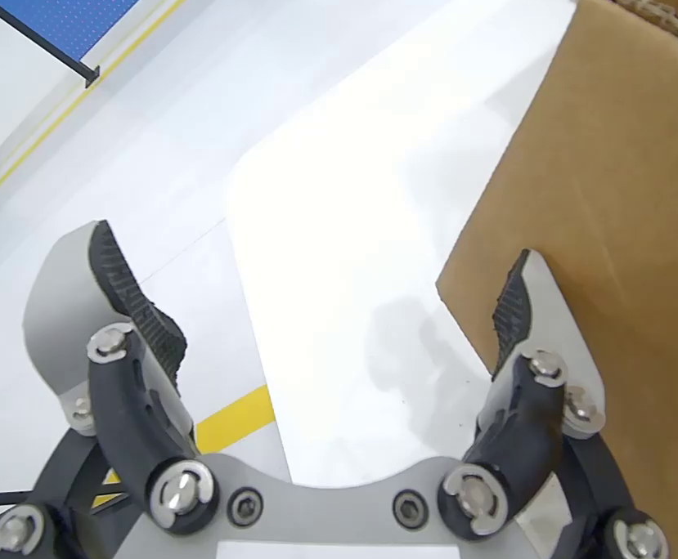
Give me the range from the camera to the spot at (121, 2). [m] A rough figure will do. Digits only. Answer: 2.1
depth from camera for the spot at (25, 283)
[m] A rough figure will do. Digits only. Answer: 1.9
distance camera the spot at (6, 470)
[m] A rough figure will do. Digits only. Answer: 1.6
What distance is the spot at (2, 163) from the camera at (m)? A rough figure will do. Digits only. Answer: 2.6
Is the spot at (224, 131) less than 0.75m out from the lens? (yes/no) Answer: no
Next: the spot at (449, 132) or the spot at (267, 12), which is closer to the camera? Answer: spot at (449, 132)
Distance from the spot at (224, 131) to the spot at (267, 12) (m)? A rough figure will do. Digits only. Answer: 0.6
